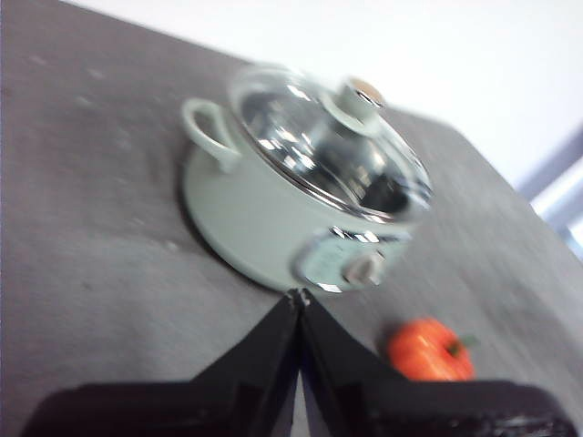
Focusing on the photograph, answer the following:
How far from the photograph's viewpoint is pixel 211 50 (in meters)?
0.766

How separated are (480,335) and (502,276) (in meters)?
0.180

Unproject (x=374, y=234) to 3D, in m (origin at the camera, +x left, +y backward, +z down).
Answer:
(-0.066, -0.358, 0.013)

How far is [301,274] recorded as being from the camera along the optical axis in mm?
373

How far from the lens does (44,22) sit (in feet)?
1.894

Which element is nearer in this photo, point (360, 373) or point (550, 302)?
point (360, 373)

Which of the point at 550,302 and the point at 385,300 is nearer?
the point at 385,300

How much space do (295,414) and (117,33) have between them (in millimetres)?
621

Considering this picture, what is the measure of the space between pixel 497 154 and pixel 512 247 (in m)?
0.661

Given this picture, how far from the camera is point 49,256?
1.113 ft

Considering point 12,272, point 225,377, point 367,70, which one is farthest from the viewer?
point 367,70

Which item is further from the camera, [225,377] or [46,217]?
[46,217]

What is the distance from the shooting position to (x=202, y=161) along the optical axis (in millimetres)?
395

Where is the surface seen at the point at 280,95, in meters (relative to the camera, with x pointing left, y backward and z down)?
(0.020, -0.468, -0.140)

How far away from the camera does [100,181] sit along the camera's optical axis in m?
0.423

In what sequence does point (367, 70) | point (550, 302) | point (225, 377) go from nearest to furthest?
point (225, 377) → point (550, 302) → point (367, 70)

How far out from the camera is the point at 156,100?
577mm

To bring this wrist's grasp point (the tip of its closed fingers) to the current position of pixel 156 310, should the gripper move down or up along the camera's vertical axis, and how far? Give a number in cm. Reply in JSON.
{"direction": "down", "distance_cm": 5.1}

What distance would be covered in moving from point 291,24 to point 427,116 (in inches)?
18.60

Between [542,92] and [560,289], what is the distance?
69.3 centimetres

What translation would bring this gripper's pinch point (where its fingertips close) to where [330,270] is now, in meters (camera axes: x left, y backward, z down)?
(-0.029, -0.238, 0.020)

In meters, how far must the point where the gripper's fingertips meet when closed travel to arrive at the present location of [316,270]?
0.238

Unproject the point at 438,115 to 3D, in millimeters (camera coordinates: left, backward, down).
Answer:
(-383, -1133, -284)

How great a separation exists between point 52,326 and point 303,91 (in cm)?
34.3

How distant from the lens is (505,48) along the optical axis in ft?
3.386

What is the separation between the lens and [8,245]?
329 millimetres

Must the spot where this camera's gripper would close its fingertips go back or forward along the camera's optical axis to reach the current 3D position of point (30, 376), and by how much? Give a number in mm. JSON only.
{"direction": "forward", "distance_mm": 143}
